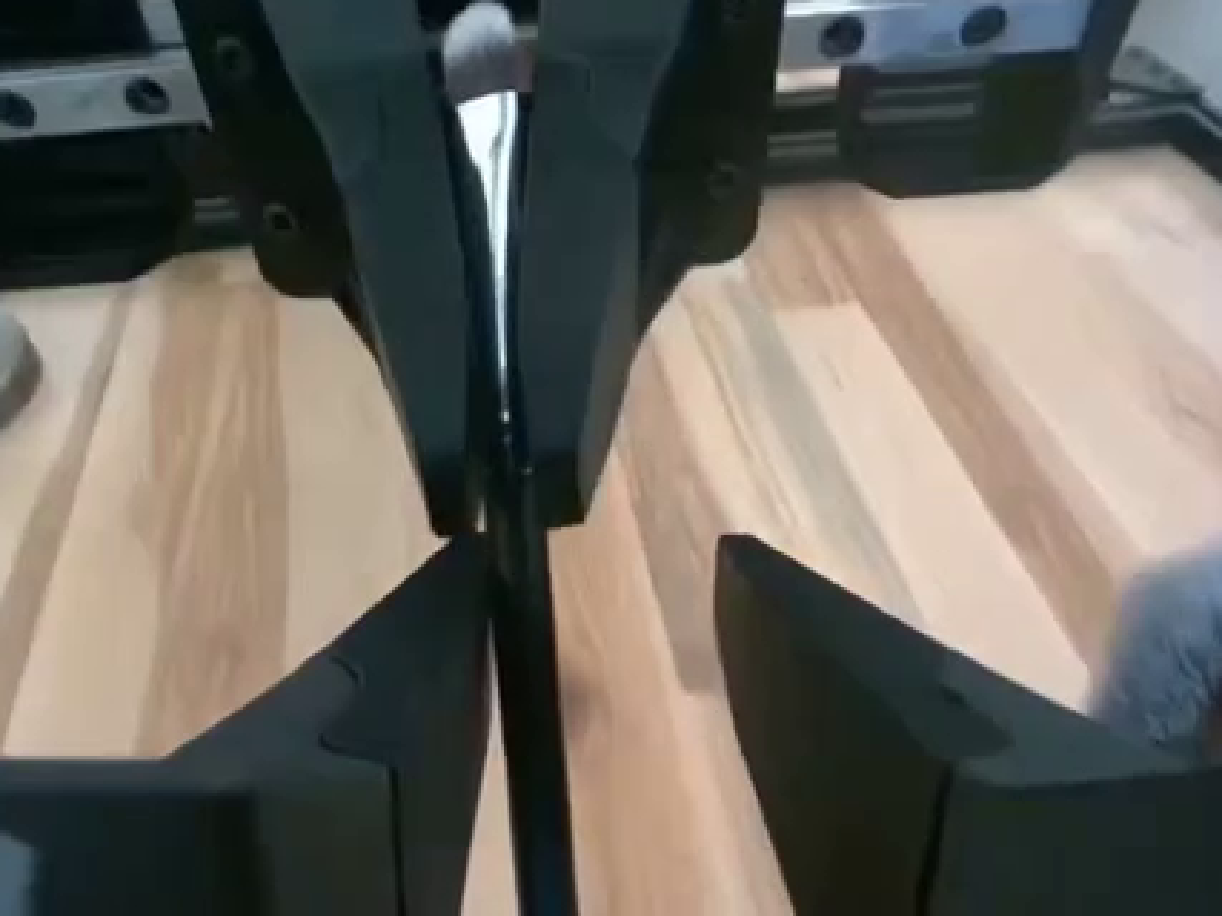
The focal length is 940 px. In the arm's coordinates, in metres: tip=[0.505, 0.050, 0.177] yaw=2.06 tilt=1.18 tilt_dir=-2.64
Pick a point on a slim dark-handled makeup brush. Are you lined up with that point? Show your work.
Slim dark-handled makeup brush: pixel (507, 204)
Where the gripper would land if lowered vertically: (607, 562)
Error right in the image ≈ -0.011 m
Error up in the image ≈ 0.023 m
Image right, in the arm's axes = (cos(yaw), sin(yaw)) = (cos(2.06), sin(2.06)) = (-0.470, 0.883)
Image up, in the arm's axes = (-sin(yaw), cos(yaw)) = (-0.883, -0.470)
Move = error right × image right + error up × image up = -0.011 × (-0.470, 0.883) + 0.023 × (-0.883, -0.470) = (-0.015, -0.021) m
Target = tip + move = (0.505, 0.050) + (-0.015, -0.021) = (0.490, 0.029) m
Length of the move = √((-0.015)² + (-0.021)²) = 0.026 m
Lined up (within 0.02 m)? 0.026 ≥ 0.02, so no
